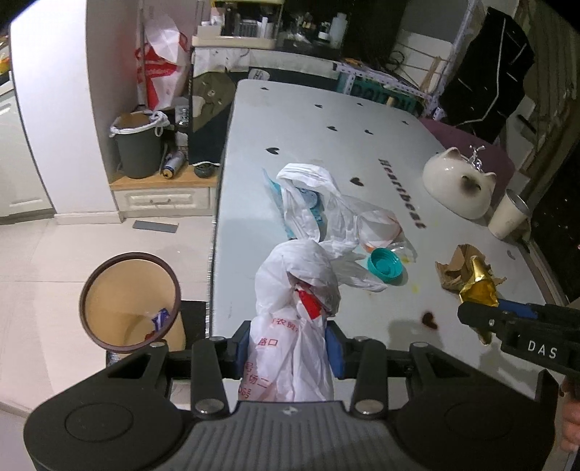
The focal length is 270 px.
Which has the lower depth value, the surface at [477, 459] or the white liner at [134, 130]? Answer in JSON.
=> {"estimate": "surface at [477, 459]"}
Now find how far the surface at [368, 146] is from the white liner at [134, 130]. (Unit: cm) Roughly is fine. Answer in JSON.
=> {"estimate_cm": 92}
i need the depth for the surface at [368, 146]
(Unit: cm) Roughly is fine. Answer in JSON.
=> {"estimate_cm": 60}
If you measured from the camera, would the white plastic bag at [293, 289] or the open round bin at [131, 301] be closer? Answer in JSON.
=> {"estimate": "white plastic bag"}
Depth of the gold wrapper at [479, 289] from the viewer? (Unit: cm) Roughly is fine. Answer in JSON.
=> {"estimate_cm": 18}
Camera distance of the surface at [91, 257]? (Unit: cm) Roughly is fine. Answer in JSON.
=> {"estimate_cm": 107}
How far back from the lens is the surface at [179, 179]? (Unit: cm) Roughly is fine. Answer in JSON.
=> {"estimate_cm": 113}
